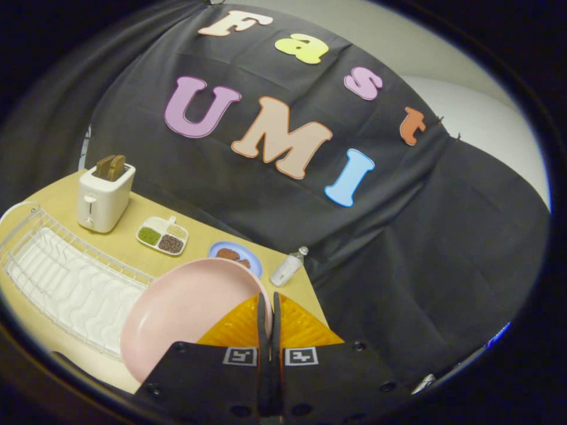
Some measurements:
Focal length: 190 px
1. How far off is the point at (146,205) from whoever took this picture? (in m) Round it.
0.63 meters from the camera.
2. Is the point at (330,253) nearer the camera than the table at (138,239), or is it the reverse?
The table at (138,239) is closest.
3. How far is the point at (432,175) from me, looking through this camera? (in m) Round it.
Around 0.92 meters.
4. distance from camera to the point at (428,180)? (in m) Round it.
Roughly 0.95 meters.
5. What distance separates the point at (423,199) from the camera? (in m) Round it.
0.93 meters from the camera.
